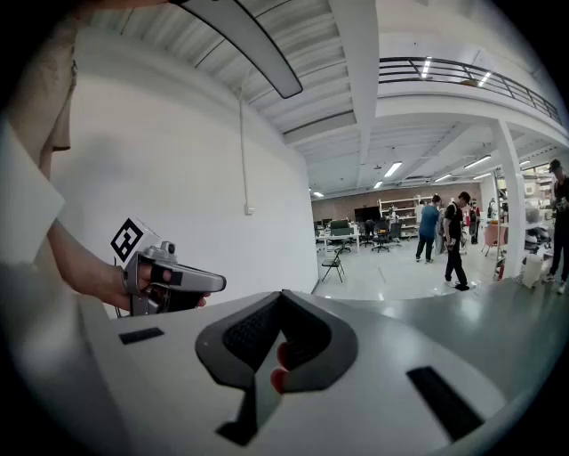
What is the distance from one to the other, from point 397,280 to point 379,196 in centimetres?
388.8

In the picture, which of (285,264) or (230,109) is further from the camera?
(285,264)

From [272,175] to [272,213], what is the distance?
472 millimetres

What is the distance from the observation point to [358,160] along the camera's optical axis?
10.348 ft

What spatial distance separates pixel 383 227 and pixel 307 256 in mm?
4751

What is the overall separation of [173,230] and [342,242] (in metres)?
5.253

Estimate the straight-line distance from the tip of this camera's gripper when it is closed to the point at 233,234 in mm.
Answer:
961

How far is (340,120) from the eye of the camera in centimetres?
155.6

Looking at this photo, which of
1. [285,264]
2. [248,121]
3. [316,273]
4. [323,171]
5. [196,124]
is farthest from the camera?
[323,171]

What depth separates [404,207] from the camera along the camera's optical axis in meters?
4.747

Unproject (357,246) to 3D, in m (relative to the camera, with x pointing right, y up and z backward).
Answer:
(2.601, -0.720, -4.456)

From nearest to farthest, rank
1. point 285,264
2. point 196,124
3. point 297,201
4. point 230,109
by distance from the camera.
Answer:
point 196,124, point 230,109, point 285,264, point 297,201

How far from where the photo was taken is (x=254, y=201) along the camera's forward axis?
49.15 inches

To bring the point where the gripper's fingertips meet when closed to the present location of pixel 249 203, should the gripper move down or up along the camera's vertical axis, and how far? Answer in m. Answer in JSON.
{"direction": "up", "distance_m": 0.256}

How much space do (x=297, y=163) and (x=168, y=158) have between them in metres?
2.221

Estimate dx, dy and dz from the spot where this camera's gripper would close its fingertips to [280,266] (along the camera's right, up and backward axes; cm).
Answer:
(-4.9, -42.5, -143.8)

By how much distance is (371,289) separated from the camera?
225.5 cm

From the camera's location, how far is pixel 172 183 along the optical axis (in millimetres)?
598

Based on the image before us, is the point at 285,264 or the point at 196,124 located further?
the point at 285,264

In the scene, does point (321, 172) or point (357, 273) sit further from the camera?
point (321, 172)

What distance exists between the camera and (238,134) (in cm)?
109.5

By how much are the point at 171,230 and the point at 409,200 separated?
7.350 meters

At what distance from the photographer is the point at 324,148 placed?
255.7 centimetres

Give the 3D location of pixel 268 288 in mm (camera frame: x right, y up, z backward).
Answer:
(-175, -630, -1292)

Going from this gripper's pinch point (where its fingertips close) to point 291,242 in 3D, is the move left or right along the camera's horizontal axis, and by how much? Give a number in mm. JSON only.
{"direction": "right", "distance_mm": 89}

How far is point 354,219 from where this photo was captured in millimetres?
5028

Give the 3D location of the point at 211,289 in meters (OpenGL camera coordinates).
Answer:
(-0.106, -0.090, -0.169)
